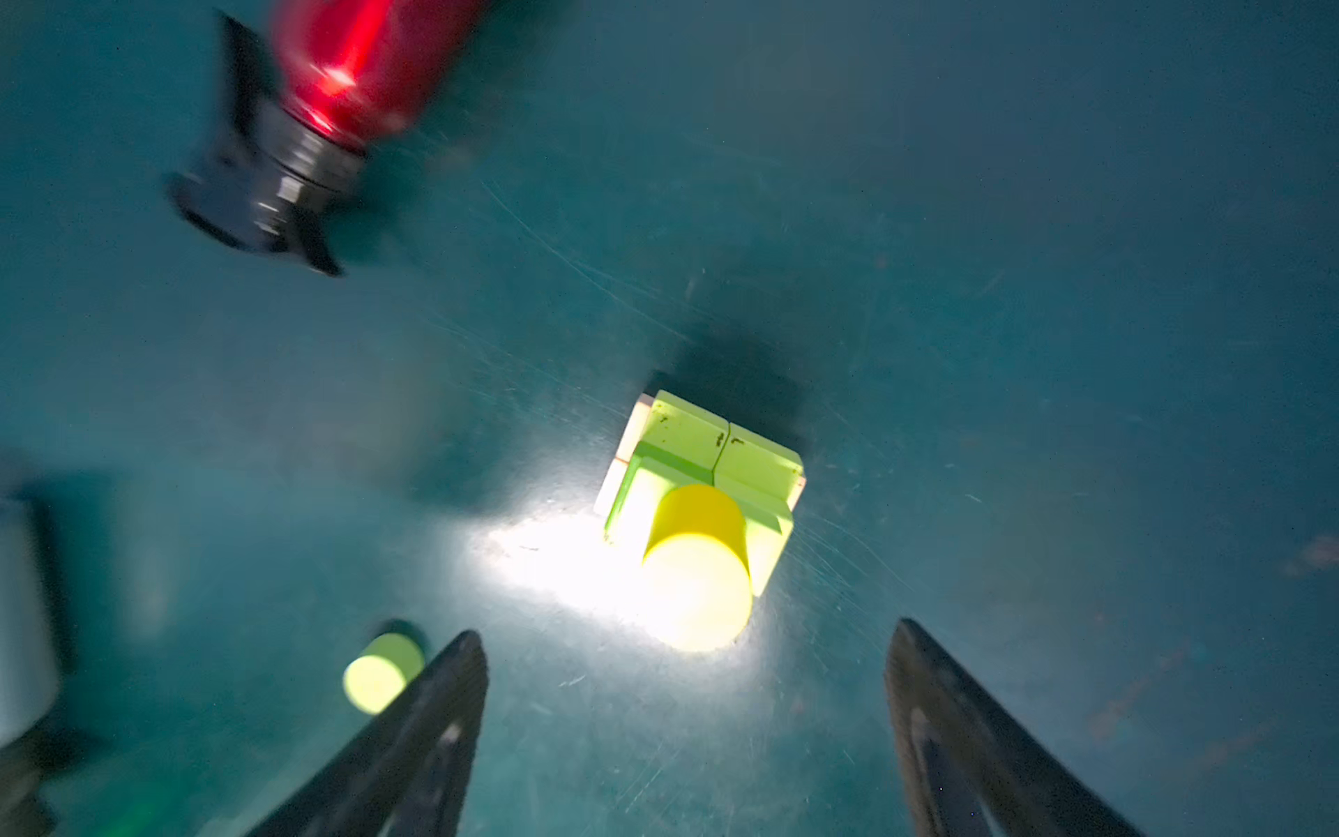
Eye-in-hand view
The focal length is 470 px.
Looking at the gripper camera image, is the yellow round block @ <694, 568> narrower than 1.4 centimetres? (Y/N) N
Which way in the image, up or down, should the robot move the red bottle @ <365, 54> to put it at the yellow round block @ <694, 568>? Down
The red bottle stays where it is. Does the yellow round block @ <694, 568> need to be moved left or right to reach it? Left
